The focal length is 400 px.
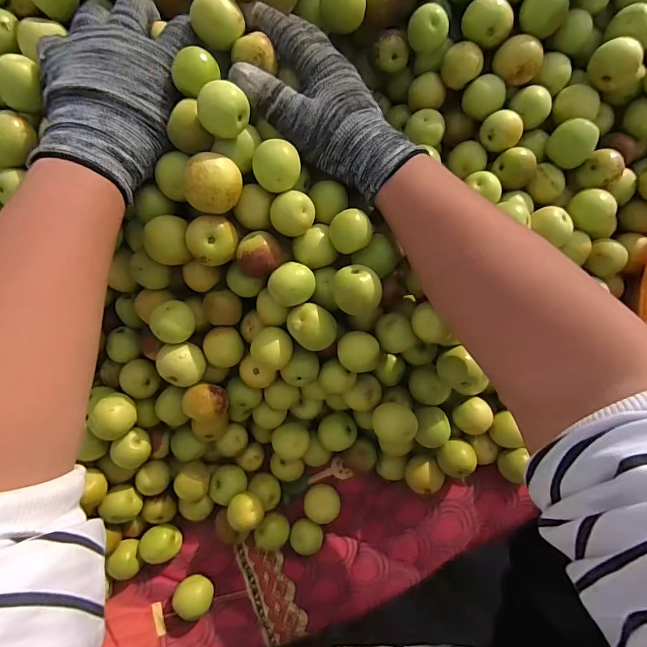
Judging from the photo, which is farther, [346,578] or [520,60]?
[346,578]

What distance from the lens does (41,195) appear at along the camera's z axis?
227 millimetres

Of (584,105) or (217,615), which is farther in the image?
(217,615)

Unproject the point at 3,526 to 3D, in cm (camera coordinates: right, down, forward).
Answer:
(-13.0, 8.3, 16.0)

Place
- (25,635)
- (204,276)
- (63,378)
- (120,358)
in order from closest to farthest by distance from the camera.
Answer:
(25,635)
(63,378)
(204,276)
(120,358)

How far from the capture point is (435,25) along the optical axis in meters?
0.32

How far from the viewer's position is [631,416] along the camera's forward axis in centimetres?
18.6

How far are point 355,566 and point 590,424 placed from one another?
0.895 feet

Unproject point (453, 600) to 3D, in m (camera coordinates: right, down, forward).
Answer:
(0.200, 0.428, 0.627)

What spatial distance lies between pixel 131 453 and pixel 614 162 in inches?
17.97

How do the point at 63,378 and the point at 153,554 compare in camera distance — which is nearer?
the point at 63,378

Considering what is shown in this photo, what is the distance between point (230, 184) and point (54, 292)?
0.12m

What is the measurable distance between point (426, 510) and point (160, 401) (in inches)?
10.06

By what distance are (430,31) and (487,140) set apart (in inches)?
3.72

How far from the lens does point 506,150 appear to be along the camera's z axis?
340mm

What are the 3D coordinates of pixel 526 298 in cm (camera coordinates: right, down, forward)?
(11.0, -1.4, 22.5)

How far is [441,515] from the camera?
1.186ft

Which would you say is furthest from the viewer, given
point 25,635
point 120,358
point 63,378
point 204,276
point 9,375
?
point 120,358

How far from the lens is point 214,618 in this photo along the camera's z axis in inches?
14.56

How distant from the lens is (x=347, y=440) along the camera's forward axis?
368 mm

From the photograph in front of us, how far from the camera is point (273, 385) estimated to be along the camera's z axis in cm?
34.8

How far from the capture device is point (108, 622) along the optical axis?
34.8 cm

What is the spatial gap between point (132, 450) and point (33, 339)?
0.16 metres
